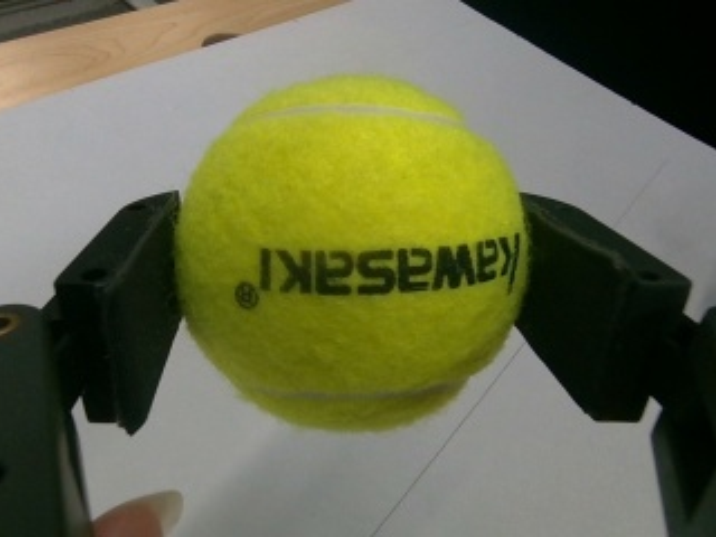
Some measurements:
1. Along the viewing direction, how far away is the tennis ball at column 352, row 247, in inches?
Its depth is about 2.4 in.
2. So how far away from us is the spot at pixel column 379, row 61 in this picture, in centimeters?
I'd estimate 40.1 cm.
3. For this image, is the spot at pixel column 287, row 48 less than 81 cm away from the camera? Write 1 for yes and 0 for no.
1
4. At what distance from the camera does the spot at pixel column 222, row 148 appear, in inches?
2.8 in, roughly.
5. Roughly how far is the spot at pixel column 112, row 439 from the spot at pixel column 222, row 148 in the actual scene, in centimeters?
roughly 15.7 cm
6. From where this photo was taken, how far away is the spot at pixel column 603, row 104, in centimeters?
Maybe 45.2 cm.
